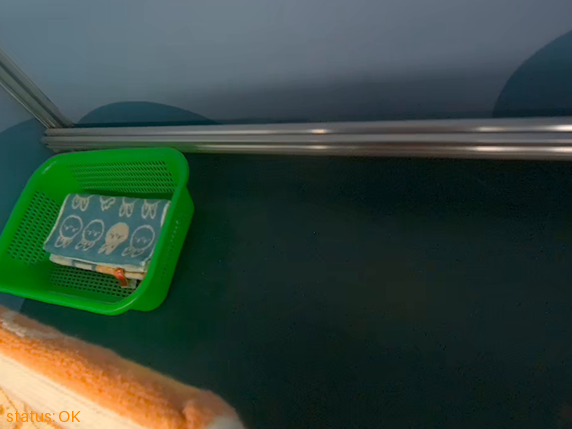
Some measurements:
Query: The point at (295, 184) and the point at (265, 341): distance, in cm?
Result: Around 23.9 centimeters, point to point.
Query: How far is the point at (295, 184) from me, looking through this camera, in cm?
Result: Approximately 67.9 centimeters.
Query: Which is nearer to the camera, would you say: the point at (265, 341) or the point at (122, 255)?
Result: the point at (265, 341)
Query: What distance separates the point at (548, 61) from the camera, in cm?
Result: 47.1 centimeters, roughly.
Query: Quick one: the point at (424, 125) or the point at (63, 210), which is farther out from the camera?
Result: The point at (63, 210) sits farther back.
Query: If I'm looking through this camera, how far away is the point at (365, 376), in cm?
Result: I'd say 50.3 centimeters.
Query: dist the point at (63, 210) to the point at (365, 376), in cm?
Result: I'd say 60.7 centimeters.
